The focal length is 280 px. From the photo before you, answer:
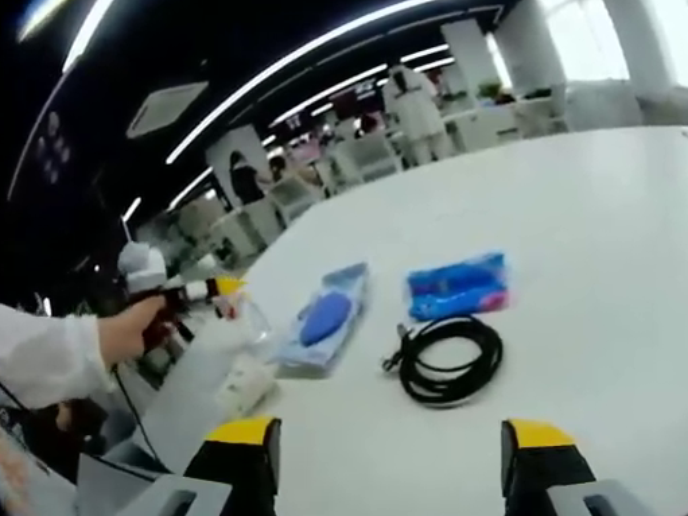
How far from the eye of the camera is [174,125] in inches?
140.06

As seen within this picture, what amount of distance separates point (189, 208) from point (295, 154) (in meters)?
2.682

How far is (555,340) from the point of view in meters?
0.218

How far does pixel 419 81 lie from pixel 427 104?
0.842ft

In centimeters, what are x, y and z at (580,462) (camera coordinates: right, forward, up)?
(6.9, 4.5, -6.0)

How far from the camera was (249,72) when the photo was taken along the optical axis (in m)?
3.422

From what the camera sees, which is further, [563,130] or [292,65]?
[292,65]

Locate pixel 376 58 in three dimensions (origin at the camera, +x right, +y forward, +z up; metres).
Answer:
(0.489, 4.803, 4.131)

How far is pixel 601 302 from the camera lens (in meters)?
0.215

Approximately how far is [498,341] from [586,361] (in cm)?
9.5

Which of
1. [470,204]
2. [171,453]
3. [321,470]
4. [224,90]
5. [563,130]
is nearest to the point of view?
[321,470]

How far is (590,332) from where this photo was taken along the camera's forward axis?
0.198 meters

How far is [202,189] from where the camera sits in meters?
5.071

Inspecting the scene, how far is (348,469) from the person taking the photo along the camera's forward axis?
0.695 feet

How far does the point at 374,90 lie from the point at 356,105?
11.63 inches

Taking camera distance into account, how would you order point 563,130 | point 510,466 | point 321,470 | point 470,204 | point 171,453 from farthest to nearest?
point 563,130 → point 470,204 → point 171,453 → point 321,470 → point 510,466

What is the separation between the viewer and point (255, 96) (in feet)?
15.710

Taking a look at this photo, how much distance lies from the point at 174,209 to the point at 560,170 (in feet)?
19.055

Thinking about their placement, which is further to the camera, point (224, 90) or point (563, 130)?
point (224, 90)

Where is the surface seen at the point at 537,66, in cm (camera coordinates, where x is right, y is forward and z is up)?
(321.6, 334.2, 359.0)

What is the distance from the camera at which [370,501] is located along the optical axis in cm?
17.4

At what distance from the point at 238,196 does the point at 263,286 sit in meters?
3.244

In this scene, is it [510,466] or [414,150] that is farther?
[414,150]
